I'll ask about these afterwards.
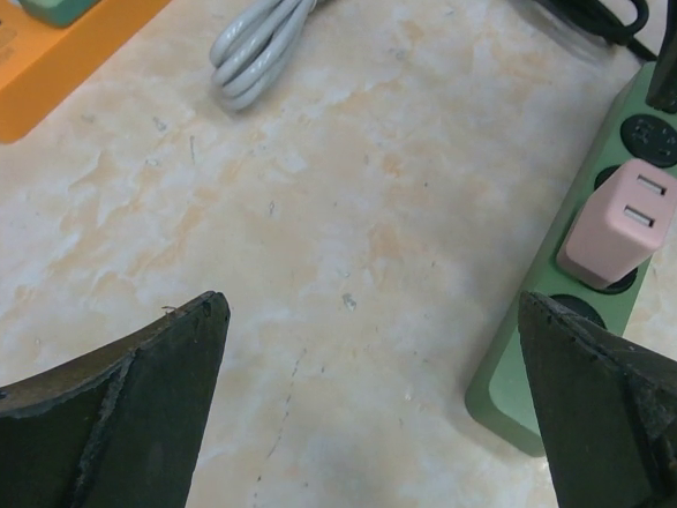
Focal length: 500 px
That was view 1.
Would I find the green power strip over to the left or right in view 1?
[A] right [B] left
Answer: A
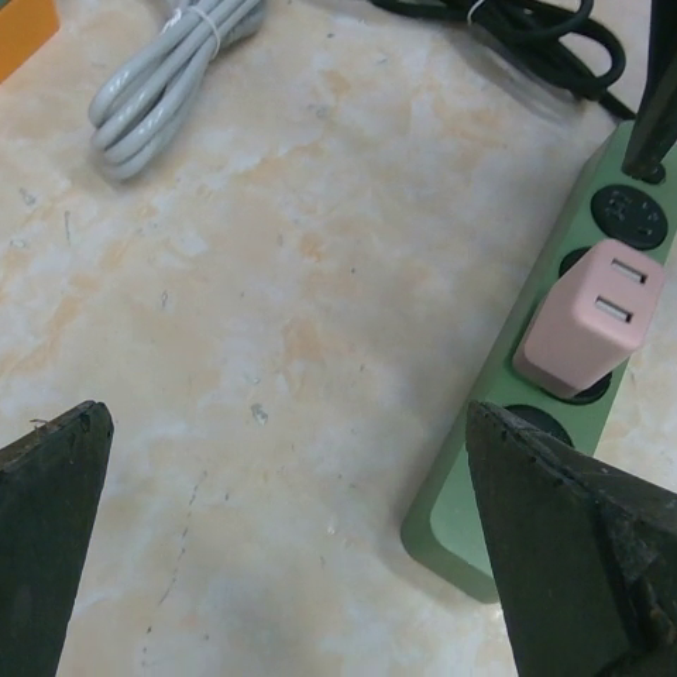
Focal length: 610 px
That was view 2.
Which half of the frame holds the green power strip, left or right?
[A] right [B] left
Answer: A
